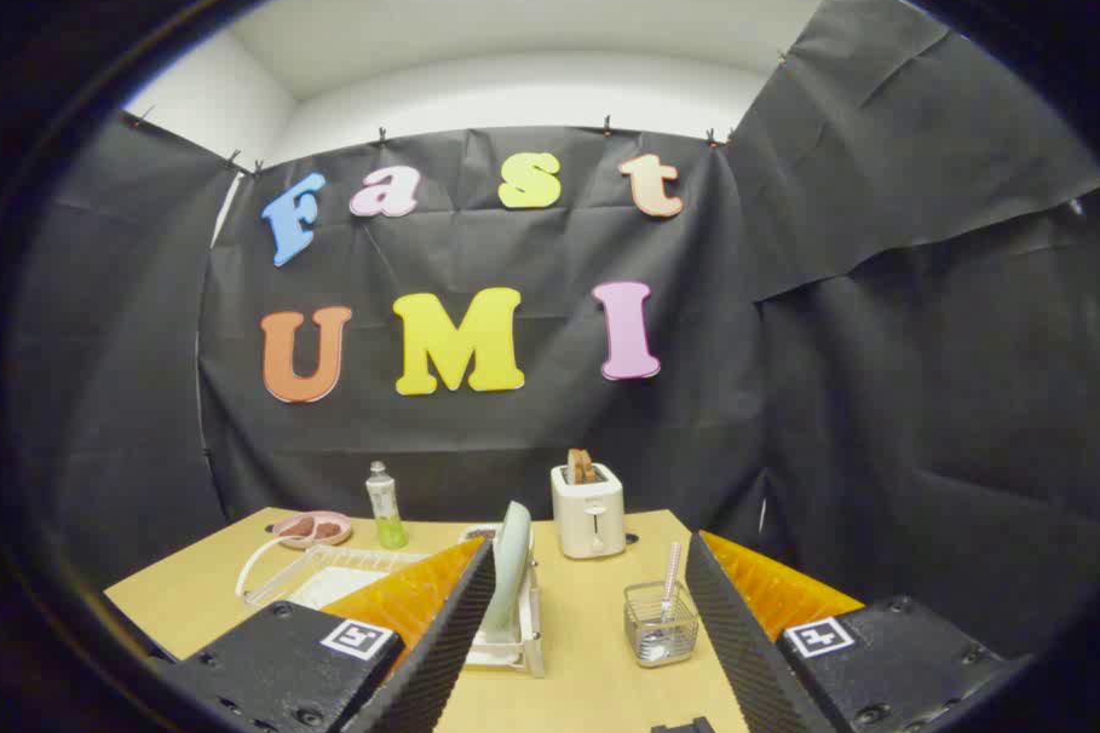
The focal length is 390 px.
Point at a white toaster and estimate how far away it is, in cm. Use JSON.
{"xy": [587, 507], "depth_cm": 67.3}
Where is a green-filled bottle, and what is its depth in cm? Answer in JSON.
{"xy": [385, 504], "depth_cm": 67.8}
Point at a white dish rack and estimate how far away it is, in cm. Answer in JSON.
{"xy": [340, 573], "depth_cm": 50.2}
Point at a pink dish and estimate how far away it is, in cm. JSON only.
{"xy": [311, 529], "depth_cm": 67.6}
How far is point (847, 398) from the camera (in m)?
0.706
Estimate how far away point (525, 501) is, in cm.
97.9
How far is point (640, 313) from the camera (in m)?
1.051
